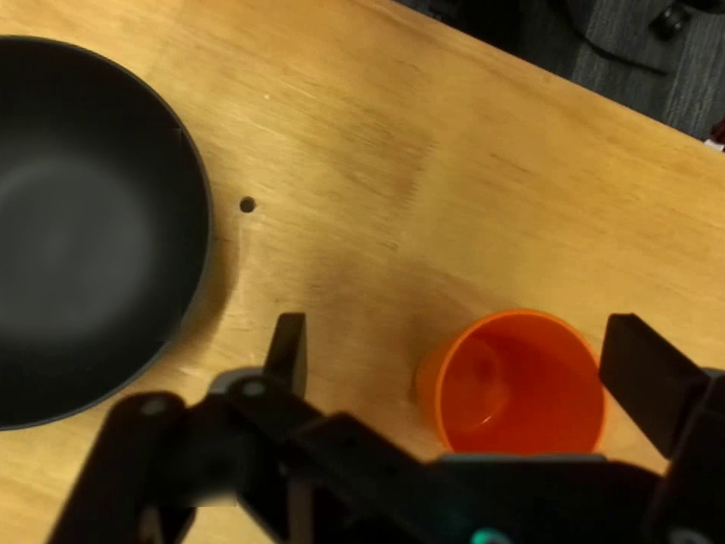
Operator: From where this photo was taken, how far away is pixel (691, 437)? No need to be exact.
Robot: 9 cm
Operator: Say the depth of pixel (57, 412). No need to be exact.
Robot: 24 cm
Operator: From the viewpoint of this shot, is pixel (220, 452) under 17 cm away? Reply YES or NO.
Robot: YES
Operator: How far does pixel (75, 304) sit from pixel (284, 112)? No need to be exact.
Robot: 16 cm
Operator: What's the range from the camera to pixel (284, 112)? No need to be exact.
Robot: 33 cm
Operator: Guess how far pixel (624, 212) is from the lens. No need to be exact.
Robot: 35 cm
